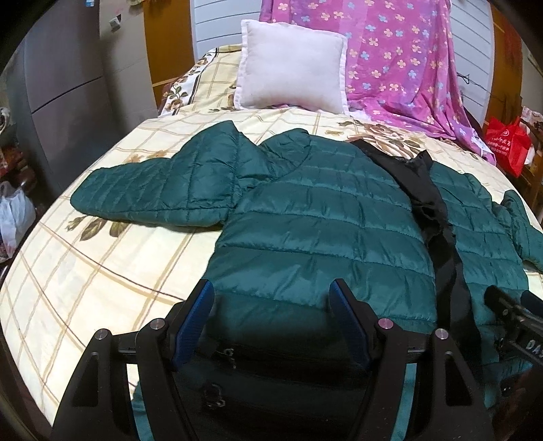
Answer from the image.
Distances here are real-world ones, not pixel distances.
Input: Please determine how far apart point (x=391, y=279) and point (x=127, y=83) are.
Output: 170.8 centimeters
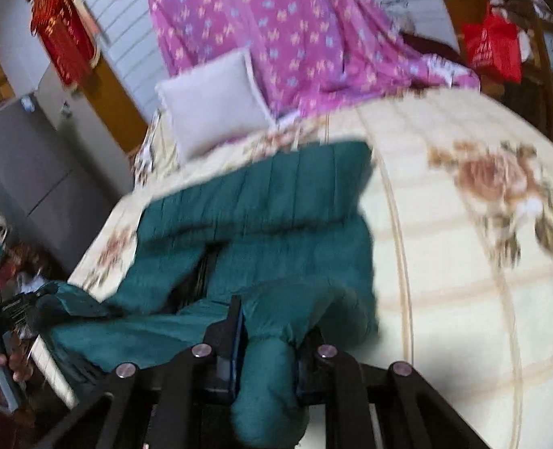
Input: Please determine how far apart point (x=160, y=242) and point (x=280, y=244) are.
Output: 23.0 centimeters
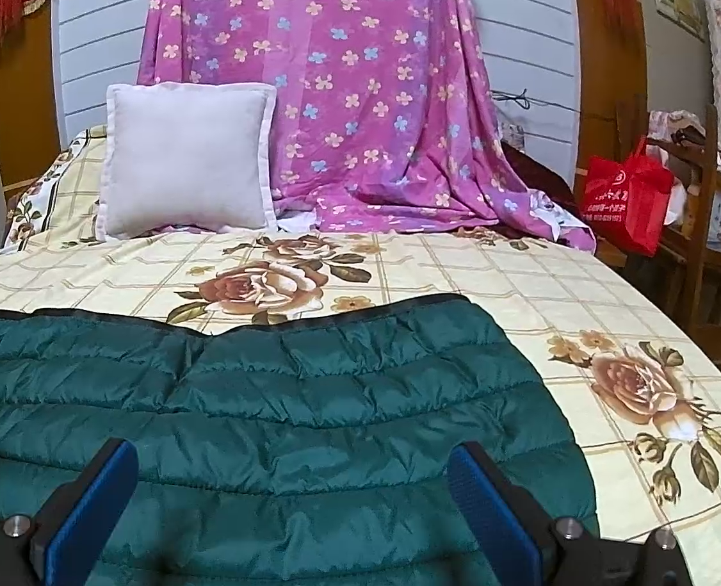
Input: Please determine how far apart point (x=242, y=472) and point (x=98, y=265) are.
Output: 58.7 centimeters
